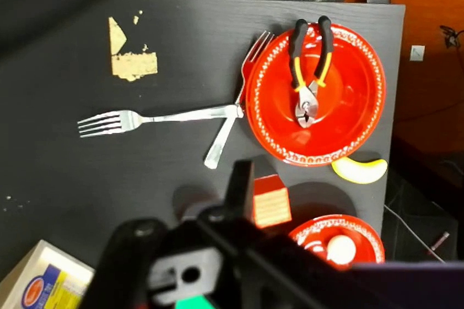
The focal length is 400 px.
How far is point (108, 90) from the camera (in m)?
0.475
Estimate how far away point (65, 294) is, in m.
0.478
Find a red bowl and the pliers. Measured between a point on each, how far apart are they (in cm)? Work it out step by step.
Red bowl: pixel (309, 146), depth ≈ 52.6 cm
Pliers: pixel (307, 104), depth ≈ 51.5 cm
Gap in the image plane ≈ 5.3 cm
Depth gap = 52.6 - 51.5 = 1.1 cm
Straight-line distance = √(gap in the image plane² + depth gap²) = √(5.3² + 1.1²) = 5.4 cm
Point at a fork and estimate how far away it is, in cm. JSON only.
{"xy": [118, 121], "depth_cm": 48.4}
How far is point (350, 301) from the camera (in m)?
0.074
